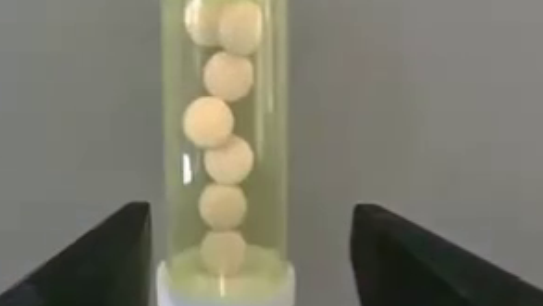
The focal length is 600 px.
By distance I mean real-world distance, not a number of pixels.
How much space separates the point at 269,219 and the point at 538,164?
6.3 centimetres

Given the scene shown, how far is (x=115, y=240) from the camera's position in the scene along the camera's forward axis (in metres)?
0.087

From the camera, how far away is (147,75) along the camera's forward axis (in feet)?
0.381

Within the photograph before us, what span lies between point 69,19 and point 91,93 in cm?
1.5

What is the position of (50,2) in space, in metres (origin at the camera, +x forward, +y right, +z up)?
(0.109, -0.042, 0.029)

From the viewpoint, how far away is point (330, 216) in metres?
0.134

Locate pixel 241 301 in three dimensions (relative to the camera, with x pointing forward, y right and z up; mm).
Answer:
(108, -6, -26)

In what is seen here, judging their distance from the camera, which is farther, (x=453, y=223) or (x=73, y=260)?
(x=453, y=223)

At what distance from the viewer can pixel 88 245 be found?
0.275ft

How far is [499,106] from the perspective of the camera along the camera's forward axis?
0.441 feet

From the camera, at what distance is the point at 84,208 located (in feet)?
0.405

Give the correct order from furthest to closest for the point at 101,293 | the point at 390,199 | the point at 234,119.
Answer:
1. the point at 390,199
2. the point at 234,119
3. the point at 101,293

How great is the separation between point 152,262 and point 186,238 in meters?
0.011

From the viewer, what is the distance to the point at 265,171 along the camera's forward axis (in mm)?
119

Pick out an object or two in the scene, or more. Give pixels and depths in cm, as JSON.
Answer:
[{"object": "yellow-green bottle", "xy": [230, 158], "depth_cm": 11.4}]

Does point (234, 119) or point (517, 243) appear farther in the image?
point (517, 243)

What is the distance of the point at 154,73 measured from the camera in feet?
0.381

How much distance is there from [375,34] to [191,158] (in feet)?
0.147
